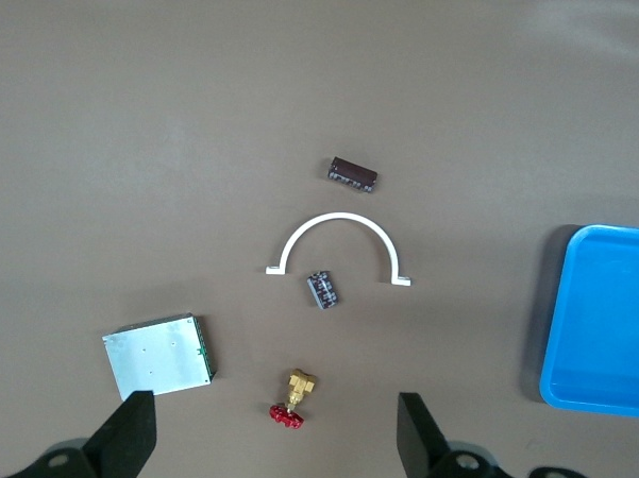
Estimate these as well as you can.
Lateral offset, tool tip to the white curved strip in centimeters? Positive means right.
-2.9
